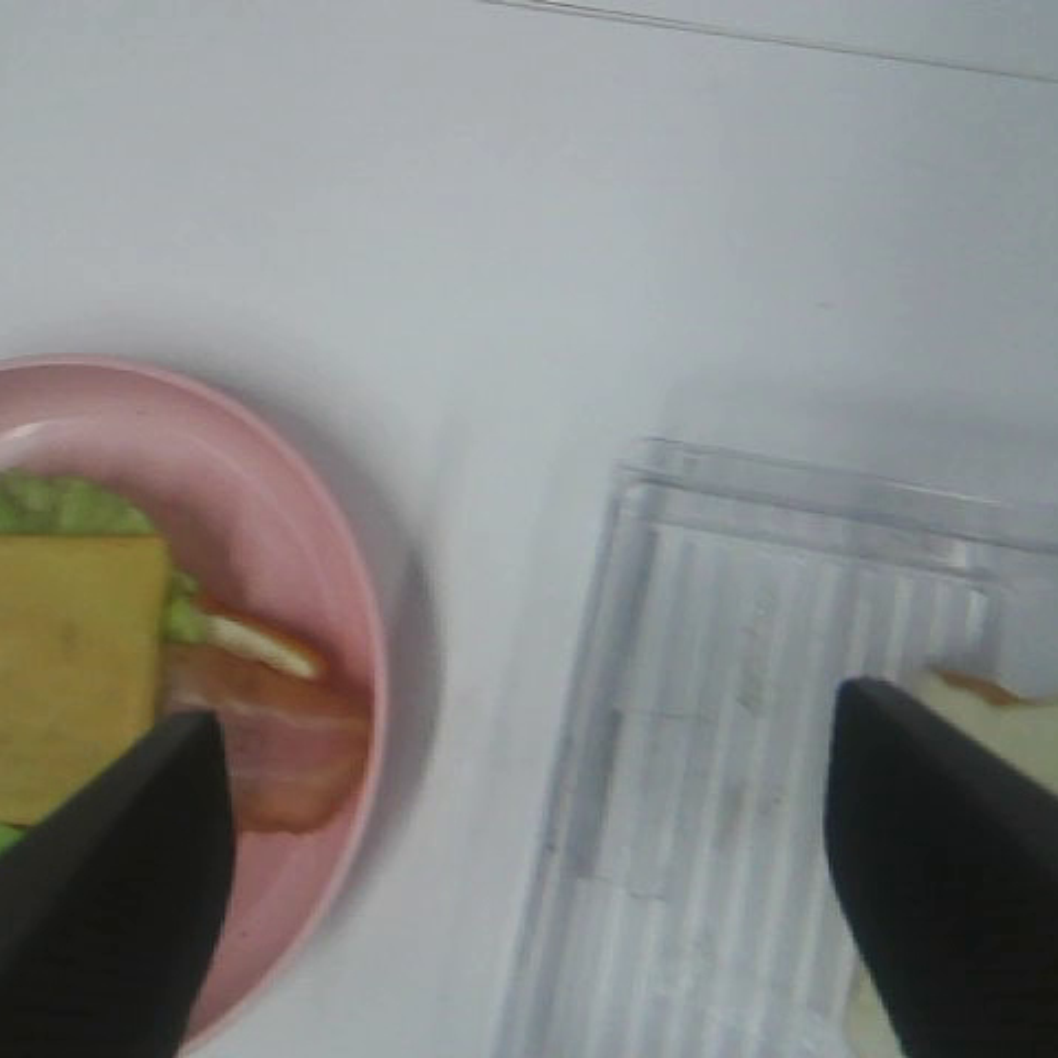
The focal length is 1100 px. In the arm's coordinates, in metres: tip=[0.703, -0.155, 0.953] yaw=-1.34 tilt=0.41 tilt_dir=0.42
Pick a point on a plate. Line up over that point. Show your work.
Plate: at (239, 505)
Where the gripper would land: (547, 618)
Error right in the image: about -0.095 m
Error up in the image: about 0.034 m
Image right, in the arm's axes = (cos(yaw), sin(yaw)) = (cos(-1.34), sin(-1.34)) = (0.229, -0.973)
Image up, in the arm's axes = (-sin(yaw), cos(yaw)) = (0.973, 0.229)
Move = error right * image right + error up * image up = -0.095 * (0.229, -0.973) + 0.034 * (0.973, 0.229) = (0.011, 0.100) m
Goal = tip + move = (0.703, -0.155) + (0.011, 0.100) = (0.714, -0.055) m
Distance to move = sqrt(0.011^2 + 0.100^2) = 0.101 m
Lined up already (within 0.02 m)? 0.101 >= 0.02, so no
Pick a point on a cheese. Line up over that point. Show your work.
Cheese: at (9, 651)
Where the gripper would land: (547, 618)
Error right in the image: about -0.150 m
Error up in the image: about -0.009 m
Image right, in the arm's axes = (cos(yaw), sin(yaw)) = (cos(-1.34), sin(-1.34)) = (0.229, -0.973)
Image up, in the arm's axes = (-sin(yaw), cos(yaw)) = (0.973, 0.229)
Move = error right * image right + error up * image up = -0.150 * (0.229, -0.973) + (-0.009) * (0.973, 0.229) = (-0.043, 0.144) m
Goal = tip + move = (0.703, -0.155) + (-0.043, 0.144) = (0.660, -0.011) m
Distance to move = sqrt((-0.043)^2 + 0.144^2) = 0.150 m
Lined up already (within 0.02 m)? 0.150 >= 0.02, so no
